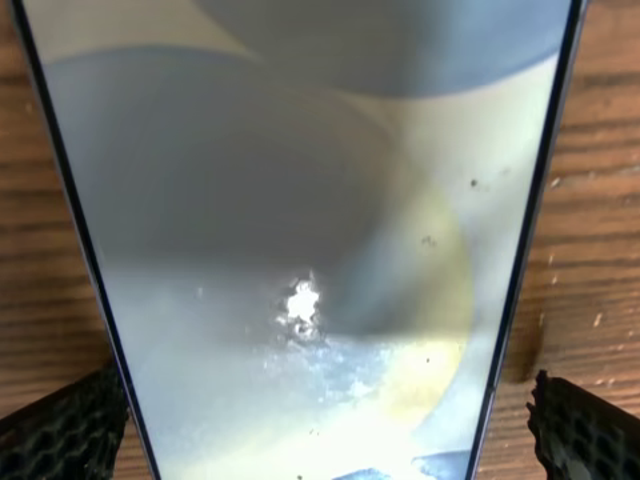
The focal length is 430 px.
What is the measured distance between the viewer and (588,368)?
99 mm

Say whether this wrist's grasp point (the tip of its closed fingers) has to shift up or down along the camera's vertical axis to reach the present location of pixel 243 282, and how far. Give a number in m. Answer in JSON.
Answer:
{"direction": "up", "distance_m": 0.026}

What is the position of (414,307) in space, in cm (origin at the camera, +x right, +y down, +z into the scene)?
(1.8, 1.3, 8.5)

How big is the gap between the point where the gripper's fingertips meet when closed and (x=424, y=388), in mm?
22

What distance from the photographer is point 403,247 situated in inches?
3.08

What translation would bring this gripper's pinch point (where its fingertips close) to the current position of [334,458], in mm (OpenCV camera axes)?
(2, 19, 9)

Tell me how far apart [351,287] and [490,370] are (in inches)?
1.55

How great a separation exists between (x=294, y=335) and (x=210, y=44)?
0.05 meters

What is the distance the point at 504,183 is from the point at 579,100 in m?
0.02

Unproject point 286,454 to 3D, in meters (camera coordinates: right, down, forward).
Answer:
(-0.008, 0.051, 0.103)

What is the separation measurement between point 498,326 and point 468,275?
0.61 inches

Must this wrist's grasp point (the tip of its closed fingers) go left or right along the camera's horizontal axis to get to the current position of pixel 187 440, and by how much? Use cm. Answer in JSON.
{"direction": "left", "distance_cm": 3.2}

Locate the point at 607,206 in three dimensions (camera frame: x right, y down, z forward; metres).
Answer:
(0.055, -0.006, 0.080)

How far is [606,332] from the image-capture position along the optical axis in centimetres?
9.4

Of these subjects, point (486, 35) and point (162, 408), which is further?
point (162, 408)

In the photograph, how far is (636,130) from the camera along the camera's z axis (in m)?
0.07

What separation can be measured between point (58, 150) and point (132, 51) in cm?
2.2

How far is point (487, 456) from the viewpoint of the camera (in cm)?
11.3

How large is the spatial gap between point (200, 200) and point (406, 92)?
0.124 feet

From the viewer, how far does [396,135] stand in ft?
0.23

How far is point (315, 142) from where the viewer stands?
6.9 cm

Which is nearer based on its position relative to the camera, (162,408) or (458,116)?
(458,116)

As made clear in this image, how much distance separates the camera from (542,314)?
0.300 feet

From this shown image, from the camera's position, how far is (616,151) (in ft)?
0.25
